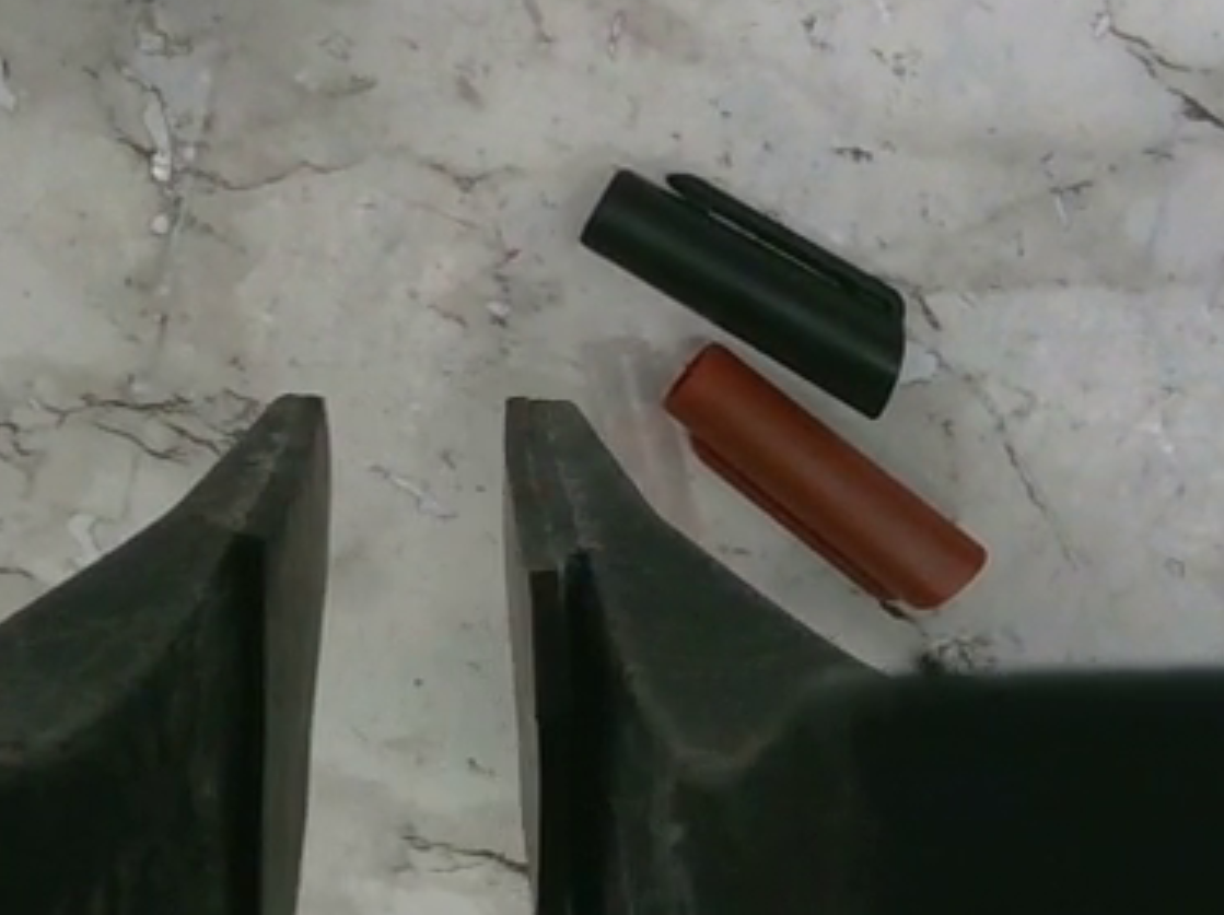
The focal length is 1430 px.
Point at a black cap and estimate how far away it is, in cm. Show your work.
Pixel: (703, 244)
Endpoints: (607, 188), (899, 364)
Span in pixels = sqrt((899 - 607)^2 + (364 - 188)^2) = 341 px
True span: about 4.1 cm
Distance from the camera = focal length * true span / span in pixels = 1430 * 4.1 / 341 = 17.2 cm
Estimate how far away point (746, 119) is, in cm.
17.5
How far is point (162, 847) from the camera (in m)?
0.072
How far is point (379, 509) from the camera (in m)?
0.196
